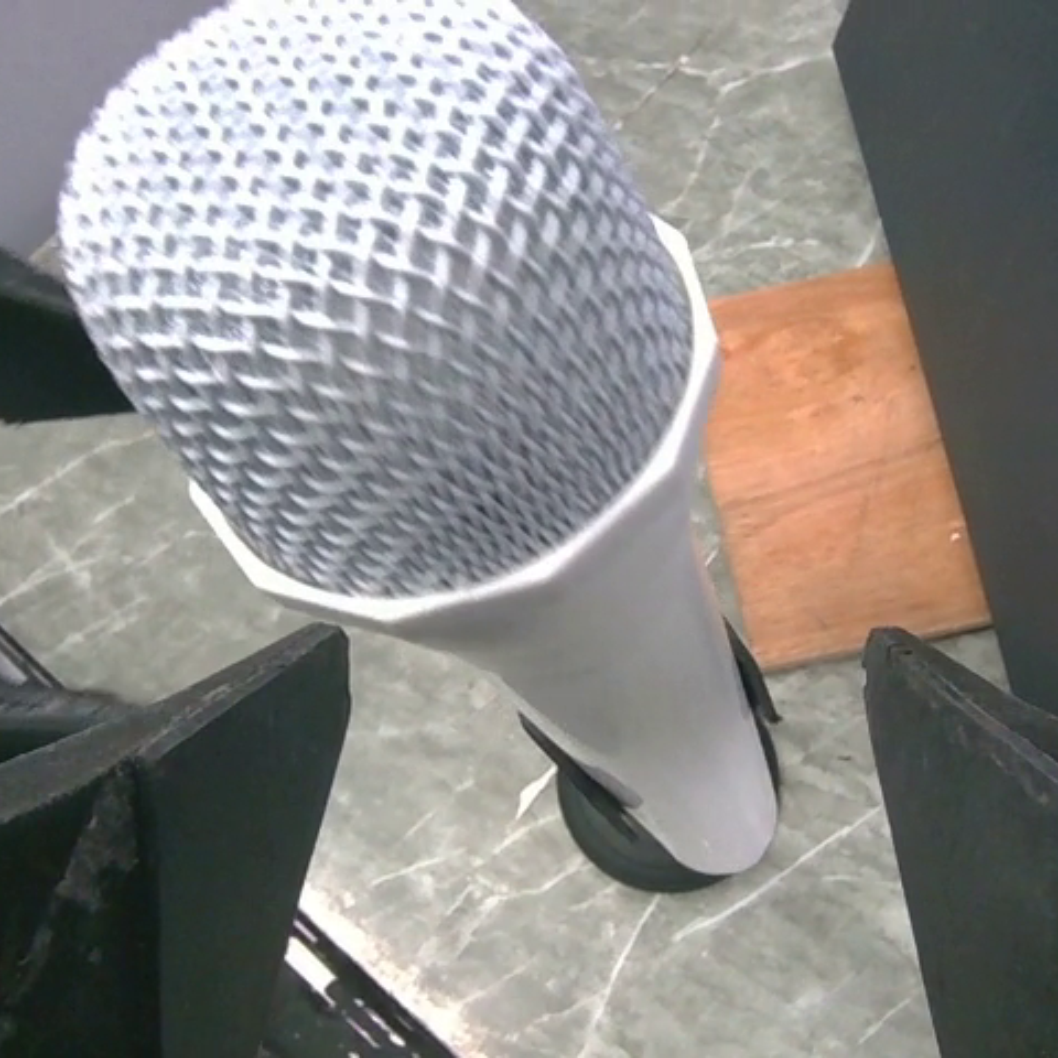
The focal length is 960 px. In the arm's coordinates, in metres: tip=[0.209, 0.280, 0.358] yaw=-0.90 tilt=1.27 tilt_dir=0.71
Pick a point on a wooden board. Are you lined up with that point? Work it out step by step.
Wooden board: at (829, 472)
Where the gripper would land if it went straight down: (720, 833)
Error right in the image: about 0.065 m
Error up in the image: about 0.183 m
Image right, in the arm's axes = (cos(yaw), sin(yaw)) = (cos(-0.90), sin(-0.90)) = (0.622, -0.783)
Image up, in the arm's axes = (-sin(yaw), cos(yaw)) = (0.783, 0.622)
Move = error right * image right + error up * image up = 0.065 * (0.622, -0.783) + 0.183 * (0.783, 0.622) = (0.184, 0.063) m
New position = tip + move = (0.209, 0.280) + (0.184, 0.063) = (0.393, 0.343) m
Length of the move = sqrt(0.184^2 + 0.063^2) = 0.194 m
Lined up (within 0.02 m)? 0.194 >= 0.02, so no
